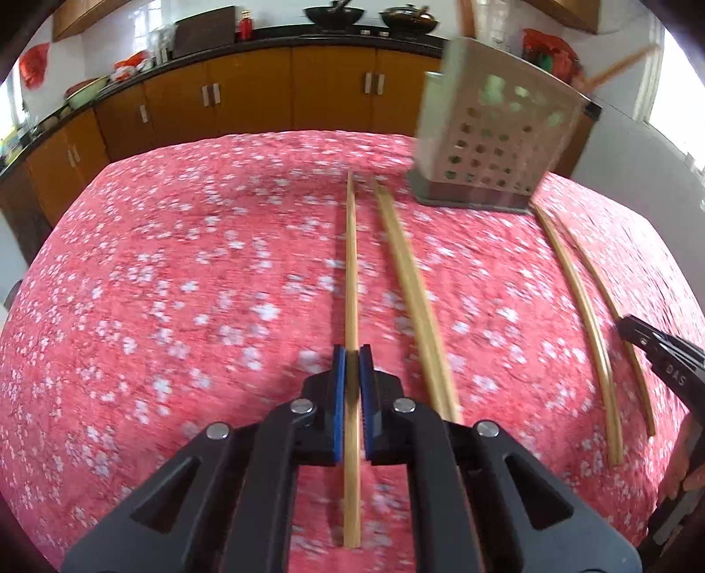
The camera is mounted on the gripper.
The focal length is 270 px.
Say how far point (276, 275) is from point (120, 330). In centimetres, please. Leave out the unit.
=> 11
How far from point (394, 489) is point (131, 342) in centimetres? Leave out the unit.
=> 16
Say which is nearer to the lens: point (131, 342) or point (530, 299).
=> point (131, 342)
For this image, determine the depth of point (387, 129). In centimetres, please. Leave out the unit.
=> 120
